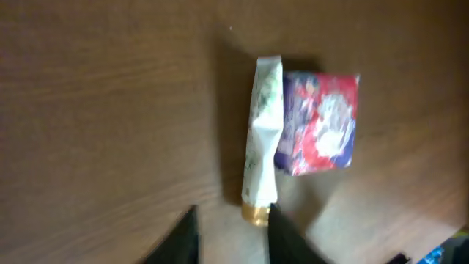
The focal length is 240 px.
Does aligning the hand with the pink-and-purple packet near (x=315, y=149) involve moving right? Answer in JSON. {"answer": true}
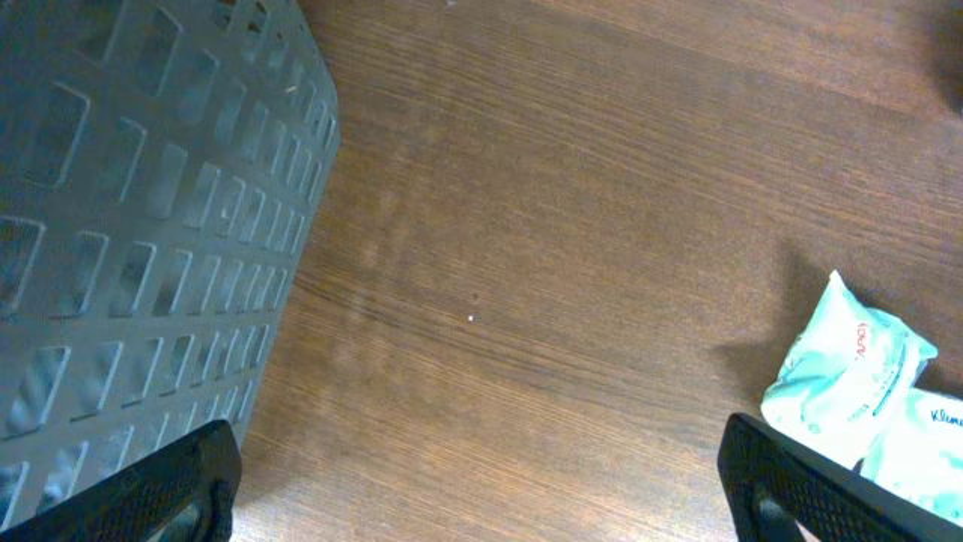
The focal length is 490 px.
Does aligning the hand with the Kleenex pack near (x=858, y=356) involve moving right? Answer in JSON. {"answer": true}
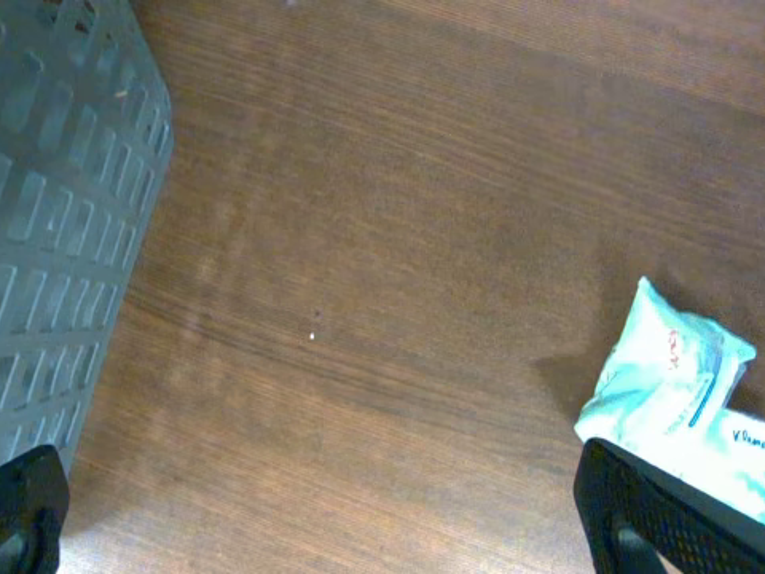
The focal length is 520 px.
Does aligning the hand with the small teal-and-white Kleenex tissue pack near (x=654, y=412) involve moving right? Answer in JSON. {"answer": true}
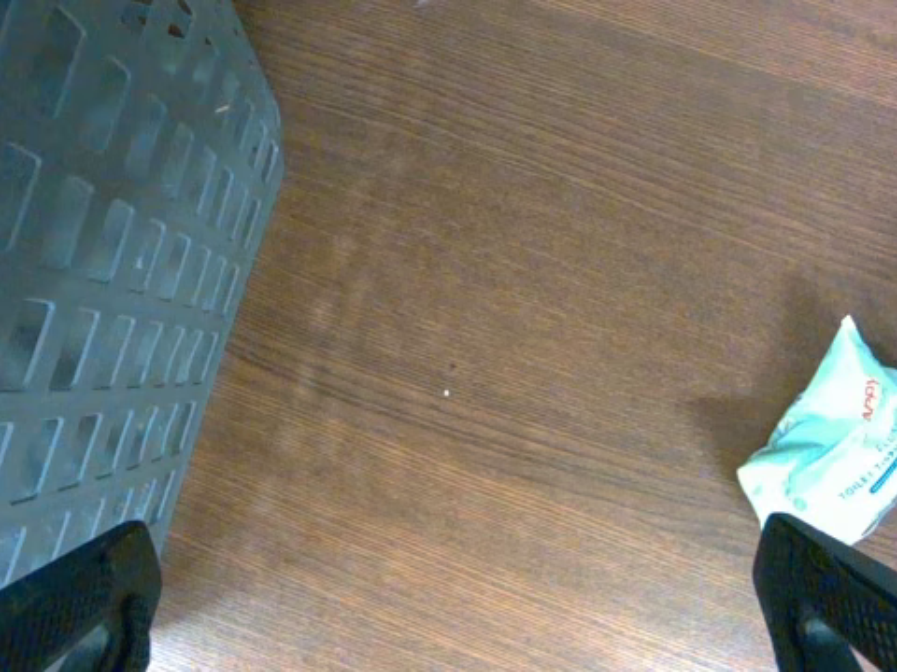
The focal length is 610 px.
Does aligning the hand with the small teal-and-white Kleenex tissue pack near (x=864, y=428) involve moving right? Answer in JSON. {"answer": true}
